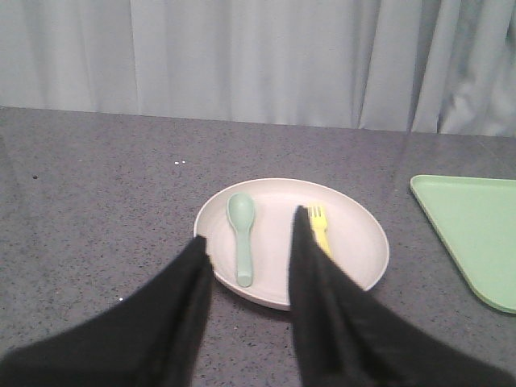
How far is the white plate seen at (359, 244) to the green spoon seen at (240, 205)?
Roughly 6.1 inches

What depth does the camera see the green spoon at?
Roughly 20.3 inches

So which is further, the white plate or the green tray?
The green tray

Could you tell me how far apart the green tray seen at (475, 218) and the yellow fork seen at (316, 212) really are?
Roughly 8.9 inches

